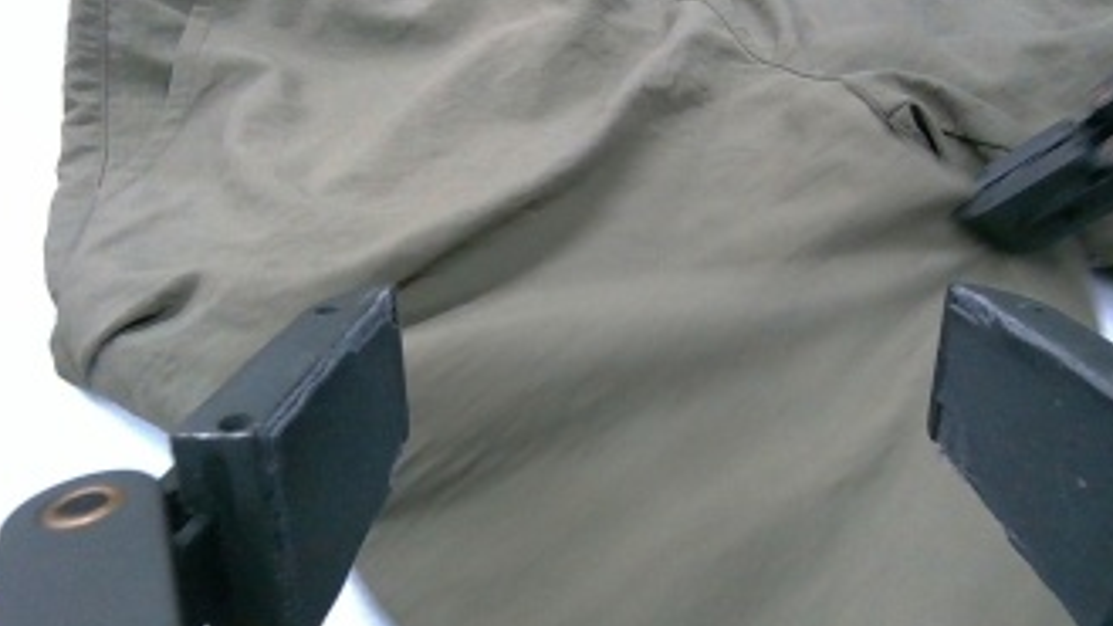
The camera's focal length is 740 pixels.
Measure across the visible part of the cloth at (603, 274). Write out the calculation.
True size ≈ 33.0 cm
Edge pixels: (49, 274), (1084, 274)
Size in the image = 1084 − 49 = 1035 px
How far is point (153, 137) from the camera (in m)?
0.27
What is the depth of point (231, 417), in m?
0.07
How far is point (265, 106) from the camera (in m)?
0.28
